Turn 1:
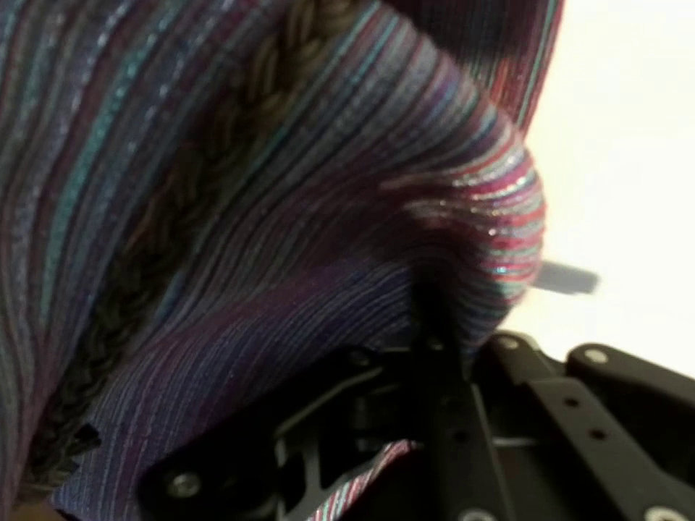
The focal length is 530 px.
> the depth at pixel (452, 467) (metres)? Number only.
0.079
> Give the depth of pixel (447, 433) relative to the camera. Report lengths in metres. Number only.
0.089
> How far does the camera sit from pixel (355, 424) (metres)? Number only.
0.120
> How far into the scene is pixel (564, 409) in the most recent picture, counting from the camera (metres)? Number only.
0.095
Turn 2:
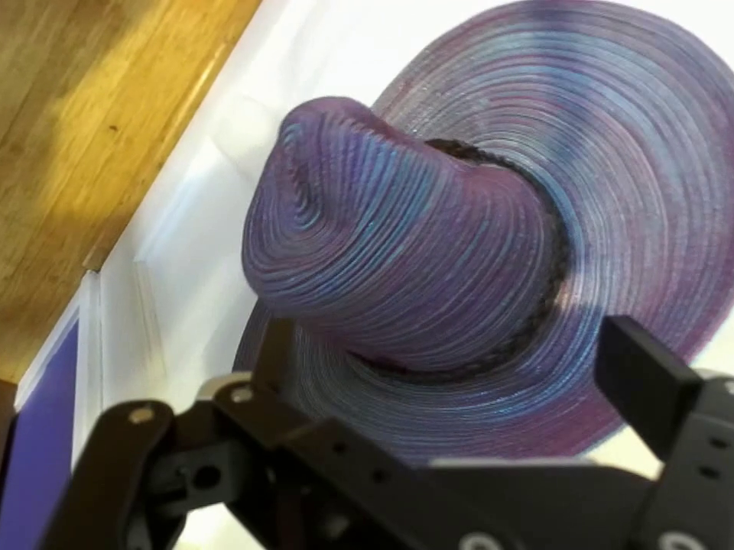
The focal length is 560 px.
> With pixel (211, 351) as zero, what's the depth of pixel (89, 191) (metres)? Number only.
0.649
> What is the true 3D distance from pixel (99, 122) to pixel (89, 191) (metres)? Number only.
0.167
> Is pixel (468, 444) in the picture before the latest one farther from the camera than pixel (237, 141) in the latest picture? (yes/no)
No
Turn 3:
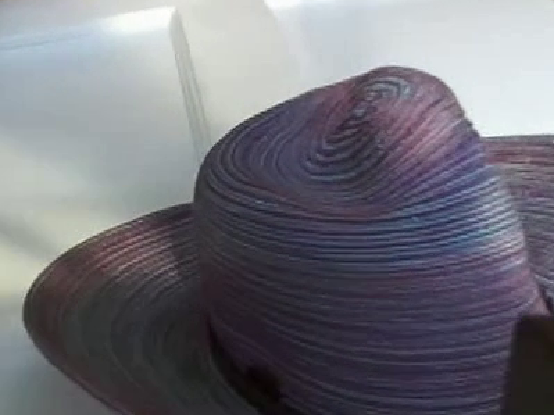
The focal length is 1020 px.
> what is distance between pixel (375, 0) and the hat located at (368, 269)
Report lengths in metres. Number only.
0.916
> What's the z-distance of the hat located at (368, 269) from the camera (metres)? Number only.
0.422
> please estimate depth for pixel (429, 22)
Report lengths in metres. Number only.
1.180
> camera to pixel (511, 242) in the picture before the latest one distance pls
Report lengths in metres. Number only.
0.267
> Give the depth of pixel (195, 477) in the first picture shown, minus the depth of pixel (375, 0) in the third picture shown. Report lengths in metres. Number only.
-1.208
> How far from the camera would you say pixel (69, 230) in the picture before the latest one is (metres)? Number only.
1.344
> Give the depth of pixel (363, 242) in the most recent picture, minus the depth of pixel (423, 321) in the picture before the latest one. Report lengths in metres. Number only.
0.148
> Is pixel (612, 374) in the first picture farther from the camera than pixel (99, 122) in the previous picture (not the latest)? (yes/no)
No
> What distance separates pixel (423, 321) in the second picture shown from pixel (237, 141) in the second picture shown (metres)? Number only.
0.827
